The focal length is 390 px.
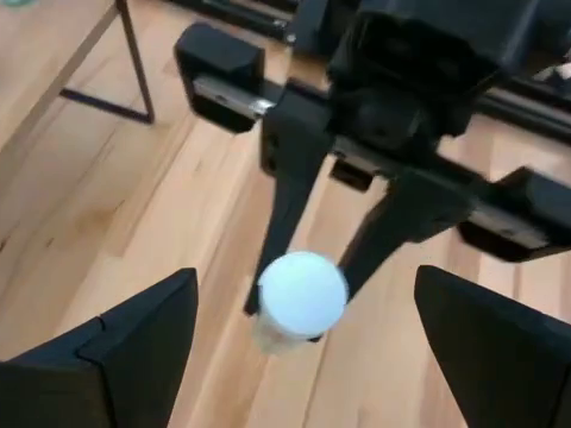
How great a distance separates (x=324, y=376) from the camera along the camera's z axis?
329 mm

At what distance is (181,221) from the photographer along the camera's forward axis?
366 millimetres

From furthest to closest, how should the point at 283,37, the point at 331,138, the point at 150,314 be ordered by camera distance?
the point at 283,37 > the point at 331,138 > the point at 150,314

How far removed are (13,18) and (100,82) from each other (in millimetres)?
168

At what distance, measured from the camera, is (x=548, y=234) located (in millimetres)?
157

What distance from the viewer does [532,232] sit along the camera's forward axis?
0.16 meters

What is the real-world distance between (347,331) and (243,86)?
0.835 feet

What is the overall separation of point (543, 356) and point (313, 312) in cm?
5.7

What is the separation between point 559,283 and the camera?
0.40m

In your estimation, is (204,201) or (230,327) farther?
(204,201)

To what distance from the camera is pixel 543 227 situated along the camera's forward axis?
15.5cm

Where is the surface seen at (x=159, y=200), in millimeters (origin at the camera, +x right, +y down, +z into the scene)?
(-122, -13, 371)

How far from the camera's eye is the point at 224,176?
1.287 feet

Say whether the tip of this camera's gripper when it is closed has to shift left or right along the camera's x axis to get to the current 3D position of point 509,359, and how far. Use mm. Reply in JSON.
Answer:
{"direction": "right", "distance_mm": 35}

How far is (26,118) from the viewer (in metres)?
0.22

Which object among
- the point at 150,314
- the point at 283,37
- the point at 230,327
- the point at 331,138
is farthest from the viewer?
the point at 283,37

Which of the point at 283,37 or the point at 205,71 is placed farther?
the point at 283,37

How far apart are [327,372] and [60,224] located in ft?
0.91

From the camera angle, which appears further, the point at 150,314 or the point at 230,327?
the point at 230,327

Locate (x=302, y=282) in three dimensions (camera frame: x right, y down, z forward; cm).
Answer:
(0.5, 2.0, 11.3)

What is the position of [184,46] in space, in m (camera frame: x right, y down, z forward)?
(-0.040, -0.066, 0.152)

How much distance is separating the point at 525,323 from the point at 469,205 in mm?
77

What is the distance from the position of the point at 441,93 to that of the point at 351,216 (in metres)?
0.26

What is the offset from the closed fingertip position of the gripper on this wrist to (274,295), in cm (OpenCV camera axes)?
(-0.9, 0.3, 0.1)

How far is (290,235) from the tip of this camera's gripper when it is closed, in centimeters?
4.1

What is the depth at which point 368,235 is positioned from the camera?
5.86 inches

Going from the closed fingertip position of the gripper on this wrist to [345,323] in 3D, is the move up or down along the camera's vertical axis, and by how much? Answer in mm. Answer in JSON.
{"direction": "down", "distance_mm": 80}
